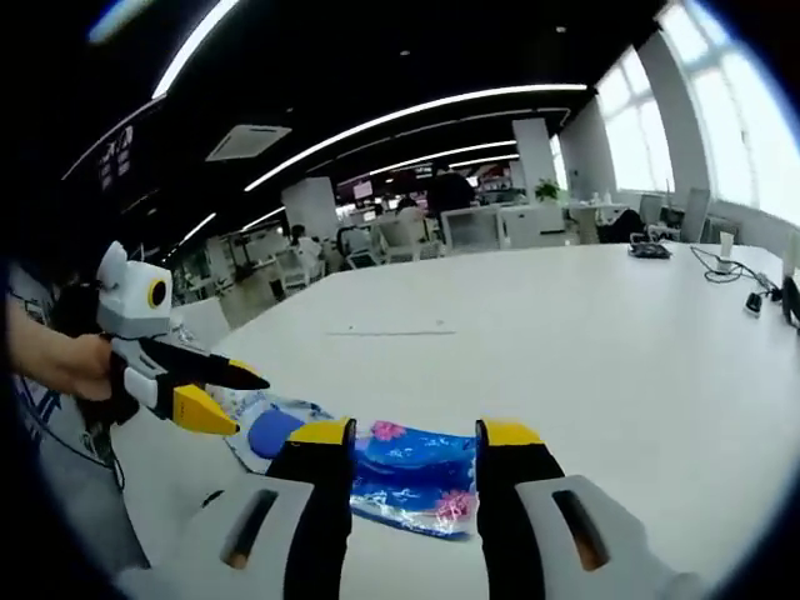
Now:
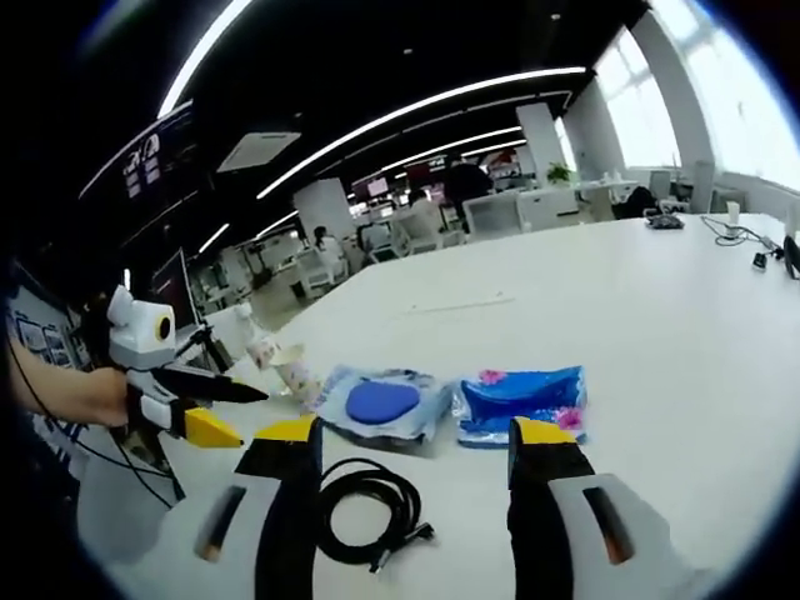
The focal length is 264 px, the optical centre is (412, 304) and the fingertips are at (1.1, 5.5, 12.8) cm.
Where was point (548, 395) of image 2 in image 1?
[439, 472]
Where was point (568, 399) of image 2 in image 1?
[460, 482]
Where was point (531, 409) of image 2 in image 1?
[419, 483]
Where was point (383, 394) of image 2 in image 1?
[281, 428]
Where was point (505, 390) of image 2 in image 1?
[393, 455]
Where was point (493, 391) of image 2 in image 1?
[380, 453]
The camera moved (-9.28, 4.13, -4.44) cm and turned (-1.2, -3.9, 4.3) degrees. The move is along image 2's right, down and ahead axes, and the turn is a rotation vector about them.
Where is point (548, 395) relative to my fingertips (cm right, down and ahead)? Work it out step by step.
Match in image 1: (439, 472)
Lens distortion: too large to triangulate
Estimated depth ≈ 22.7 cm
Right of the camera ≈ 13.5 cm
Down from the camera ≈ 9.1 cm
From the fingertips = (right, down, depth) - fingertips = (13.5, 9.1, 22.7) - (1.1, 5.5, 12.8) = (12.4, 3.6, 9.9) cm
Between the fingers? no
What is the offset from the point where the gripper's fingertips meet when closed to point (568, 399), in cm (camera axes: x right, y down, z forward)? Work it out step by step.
Match in image 1: (460, 482)
Lens distortion: too large to triangulate
Estimated depth ≈ 21.9 cm
Right of the camera ≈ 15.6 cm
Down from the camera ≈ 9.5 cm
From the fingertips = (right, down, depth) - fingertips = (15.6, 9.5, 21.9) - (1.1, 5.5, 12.8) = (14.5, 4.0, 9.1) cm
Between the fingers? no
